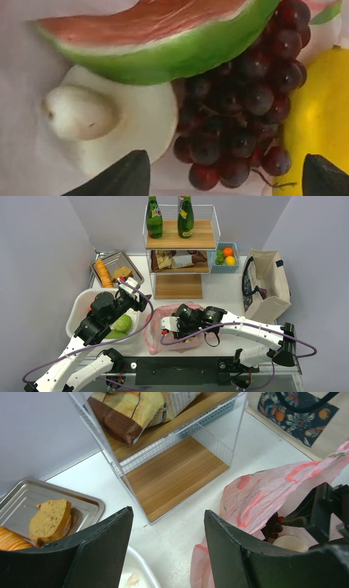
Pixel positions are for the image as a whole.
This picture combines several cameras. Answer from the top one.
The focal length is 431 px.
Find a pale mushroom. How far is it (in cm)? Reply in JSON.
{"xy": [105, 119], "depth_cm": 23.0}
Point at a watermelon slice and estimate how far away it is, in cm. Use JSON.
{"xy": [178, 24], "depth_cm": 20.2}
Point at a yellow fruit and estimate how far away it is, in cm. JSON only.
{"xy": [326, 114], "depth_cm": 29.3}
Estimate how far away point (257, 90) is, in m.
0.26
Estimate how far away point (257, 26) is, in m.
0.22
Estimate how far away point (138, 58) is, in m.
0.20
